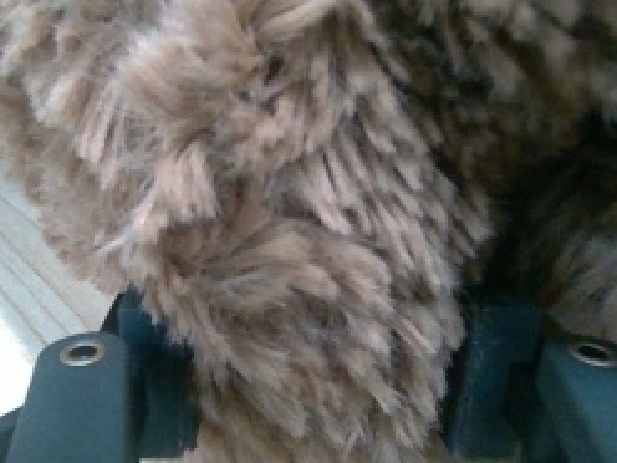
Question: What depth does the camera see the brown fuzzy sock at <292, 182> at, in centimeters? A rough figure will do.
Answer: 7 cm

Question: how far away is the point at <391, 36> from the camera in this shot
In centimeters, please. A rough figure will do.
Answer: 7 cm

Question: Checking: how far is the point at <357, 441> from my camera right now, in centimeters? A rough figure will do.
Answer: 8 cm

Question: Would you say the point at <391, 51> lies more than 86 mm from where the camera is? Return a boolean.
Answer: false

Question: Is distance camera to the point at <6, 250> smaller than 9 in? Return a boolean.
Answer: true

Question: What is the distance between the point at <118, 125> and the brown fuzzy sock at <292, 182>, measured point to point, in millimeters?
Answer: 23 mm

